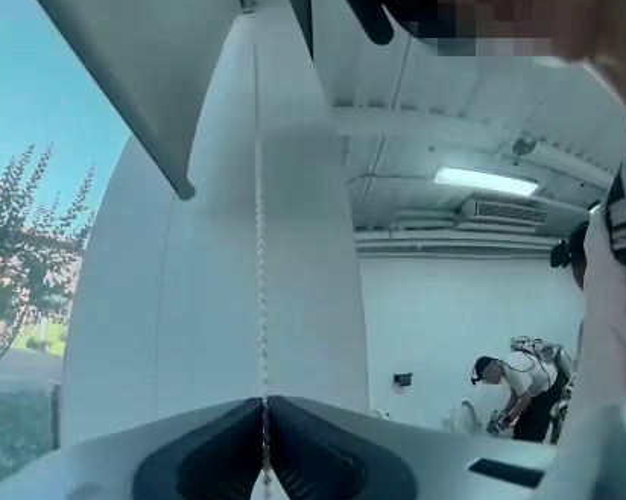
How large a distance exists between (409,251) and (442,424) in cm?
221.0

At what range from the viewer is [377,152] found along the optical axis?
2.13 metres

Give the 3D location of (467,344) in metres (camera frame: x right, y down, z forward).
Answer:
(2.026, 1.111, 2.643)

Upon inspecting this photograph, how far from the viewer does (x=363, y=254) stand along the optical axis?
3.16 metres

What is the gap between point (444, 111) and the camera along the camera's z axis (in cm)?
168.1

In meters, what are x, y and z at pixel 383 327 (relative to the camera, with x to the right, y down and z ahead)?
(0.889, 0.920, 2.737)

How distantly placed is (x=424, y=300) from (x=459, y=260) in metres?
0.91

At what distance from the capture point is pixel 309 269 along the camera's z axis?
235 mm

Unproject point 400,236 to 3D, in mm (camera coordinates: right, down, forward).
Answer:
(1038, -174, 2778)

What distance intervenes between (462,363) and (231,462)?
336.5 cm

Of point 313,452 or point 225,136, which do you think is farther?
point 225,136

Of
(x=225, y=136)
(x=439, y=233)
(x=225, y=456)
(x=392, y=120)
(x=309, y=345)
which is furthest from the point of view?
(x=439, y=233)

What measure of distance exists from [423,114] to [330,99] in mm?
727

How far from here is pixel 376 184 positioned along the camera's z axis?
2535mm

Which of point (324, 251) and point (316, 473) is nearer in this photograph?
point (316, 473)

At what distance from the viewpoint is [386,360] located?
252.7 cm

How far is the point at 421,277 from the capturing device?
3.10m

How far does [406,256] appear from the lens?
10.650ft

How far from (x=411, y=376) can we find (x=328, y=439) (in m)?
2.94

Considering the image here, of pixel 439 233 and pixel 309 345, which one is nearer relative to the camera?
pixel 309 345

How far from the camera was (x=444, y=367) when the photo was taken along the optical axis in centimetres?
249.4

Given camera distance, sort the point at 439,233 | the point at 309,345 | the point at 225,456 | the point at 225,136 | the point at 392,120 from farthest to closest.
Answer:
the point at 439,233 → the point at 392,120 → the point at 225,136 → the point at 309,345 → the point at 225,456

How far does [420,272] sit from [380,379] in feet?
4.95
